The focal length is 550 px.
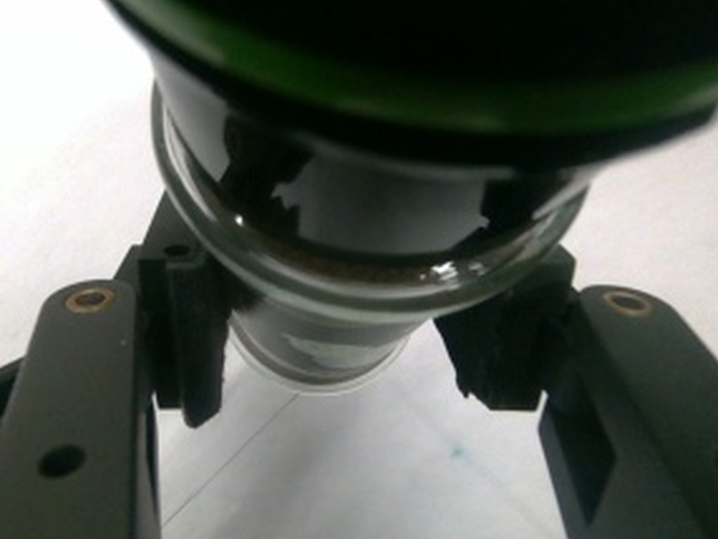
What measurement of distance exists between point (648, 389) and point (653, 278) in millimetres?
137

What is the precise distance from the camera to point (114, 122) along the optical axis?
177 mm

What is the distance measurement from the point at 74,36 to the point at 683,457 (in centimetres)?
21.6

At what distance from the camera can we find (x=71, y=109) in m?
0.177

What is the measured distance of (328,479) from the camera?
0.146 m

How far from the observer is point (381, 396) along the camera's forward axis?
15.7 cm

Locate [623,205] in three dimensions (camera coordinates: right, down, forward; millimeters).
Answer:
(89, -22, 197)

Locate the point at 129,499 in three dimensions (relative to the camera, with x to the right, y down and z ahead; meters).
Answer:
(-0.020, 0.020, 0.046)

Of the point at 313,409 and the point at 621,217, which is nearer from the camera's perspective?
the point at 313,409

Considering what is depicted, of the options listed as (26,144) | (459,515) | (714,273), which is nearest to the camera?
(459,515)

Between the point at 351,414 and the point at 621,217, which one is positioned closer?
the point at 351,414

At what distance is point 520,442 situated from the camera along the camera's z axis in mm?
159

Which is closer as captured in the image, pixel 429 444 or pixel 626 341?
pixel 626 341

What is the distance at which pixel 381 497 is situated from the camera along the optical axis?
0.147 metres

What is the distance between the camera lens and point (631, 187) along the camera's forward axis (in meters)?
0.200

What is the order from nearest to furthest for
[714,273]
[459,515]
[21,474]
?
[21,474] < [459,515] < [714,273]

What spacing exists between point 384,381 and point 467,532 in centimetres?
4.4

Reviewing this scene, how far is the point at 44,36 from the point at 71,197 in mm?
71

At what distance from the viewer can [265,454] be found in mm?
145

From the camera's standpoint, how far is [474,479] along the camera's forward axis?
15.3 centimetres

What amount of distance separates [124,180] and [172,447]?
86mm

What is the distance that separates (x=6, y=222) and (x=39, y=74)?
60 millimetres

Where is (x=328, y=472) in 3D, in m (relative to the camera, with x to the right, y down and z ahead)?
(-0.009, 0.054, 0.147)
